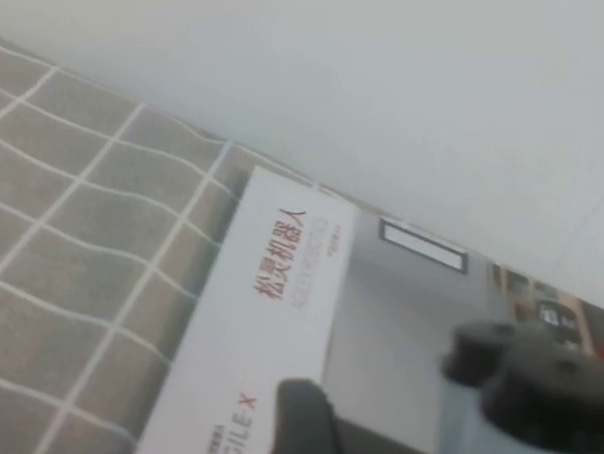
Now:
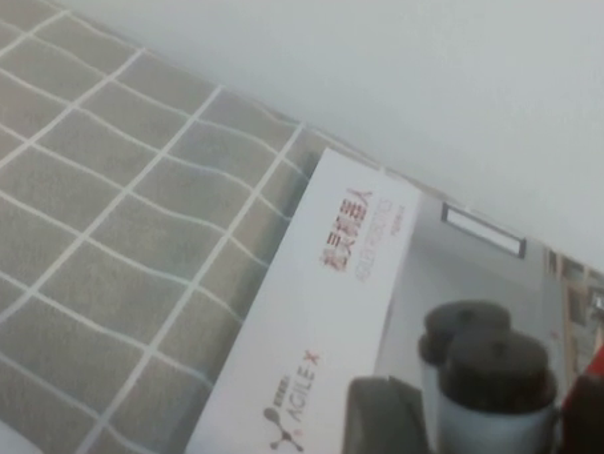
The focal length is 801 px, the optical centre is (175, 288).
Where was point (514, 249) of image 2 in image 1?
[455, 264]
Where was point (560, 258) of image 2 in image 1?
[504, 271]
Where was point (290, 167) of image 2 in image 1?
[219, 188]
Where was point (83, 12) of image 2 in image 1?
out of view
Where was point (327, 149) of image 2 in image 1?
[257, 167]
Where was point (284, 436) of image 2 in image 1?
out of view
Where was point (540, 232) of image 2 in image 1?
[477, 245]
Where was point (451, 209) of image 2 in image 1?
[388, 225]
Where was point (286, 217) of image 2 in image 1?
[216, 243]
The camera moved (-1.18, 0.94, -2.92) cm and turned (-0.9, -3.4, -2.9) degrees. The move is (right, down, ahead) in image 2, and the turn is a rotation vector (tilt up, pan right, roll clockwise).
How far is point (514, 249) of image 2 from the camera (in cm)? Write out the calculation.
Match in image 1: (455, 264)
Lens distortion: small
Without the rotation = (455, 264) rotated by (0.9, 3.4, 2.9) degrees = (511, 266)
Parallax in y = 266 - 249 = 17 px
Pixels from centre = 266 - 288 = -22 px
Depth = (focal length × move down - pixels from centre × move ahead) / parallax = (801 × 0.94 - (-22) × (-2.92)) / 17 = (752.94 - 64.24) / 17 = 688.7 / 17 = 40.5 cm
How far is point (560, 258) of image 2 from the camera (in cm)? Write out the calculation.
Match in image 1: (504, 271)
Lens distortion: small
Without the rotation = (504, 271) rotated by (0.9, 3.4, 2.9) degrees = (562, 276)
Parallax in y = 276 - 258 = 18 px
Pixels from centre = 276 - 288 = -12 px
Depth = (focal length × move down - pixels from centre × move ahead) / parallax = (801 × 0.94 - (-12) × (-2.92)) / 18 = (752.94 - 35.04) / 18 = 717.9 / 18 = 39.9 cm
